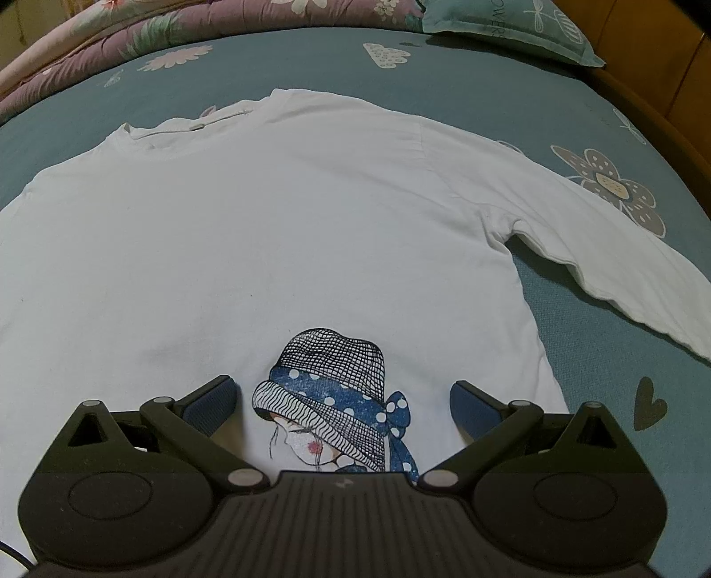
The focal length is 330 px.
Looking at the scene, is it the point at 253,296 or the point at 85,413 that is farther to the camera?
the point at 253,296

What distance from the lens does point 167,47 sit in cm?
49.6

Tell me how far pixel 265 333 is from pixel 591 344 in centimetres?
18.8

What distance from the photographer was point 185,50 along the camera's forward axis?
0.461 metres

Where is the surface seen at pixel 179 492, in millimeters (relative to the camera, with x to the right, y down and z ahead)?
(-30, 34, 48)

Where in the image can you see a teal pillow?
[502,26]

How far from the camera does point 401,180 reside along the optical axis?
21.8cm

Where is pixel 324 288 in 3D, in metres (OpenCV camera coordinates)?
(-0.010, -0.009, 0.172)

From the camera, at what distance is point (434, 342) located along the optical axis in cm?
15.8

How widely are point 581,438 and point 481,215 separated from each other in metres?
0.161

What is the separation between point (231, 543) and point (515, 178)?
28.7cm

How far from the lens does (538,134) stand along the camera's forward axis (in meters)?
0.294

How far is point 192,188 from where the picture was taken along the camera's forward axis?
0.704 feet

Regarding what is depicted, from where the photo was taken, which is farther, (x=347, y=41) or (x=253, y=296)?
(x=347, y=41)

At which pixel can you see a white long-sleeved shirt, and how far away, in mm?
(266, 222), 196 mm

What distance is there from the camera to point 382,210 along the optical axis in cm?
20.1

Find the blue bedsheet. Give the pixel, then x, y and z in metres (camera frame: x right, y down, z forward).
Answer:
(577, 355), at (0.135, 0.029, 0.154)

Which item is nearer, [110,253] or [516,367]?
[516,367]

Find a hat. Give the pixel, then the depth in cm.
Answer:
(337, 391), 14.5 cm

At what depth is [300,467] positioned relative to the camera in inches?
5.02

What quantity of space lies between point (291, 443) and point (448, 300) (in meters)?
0.106
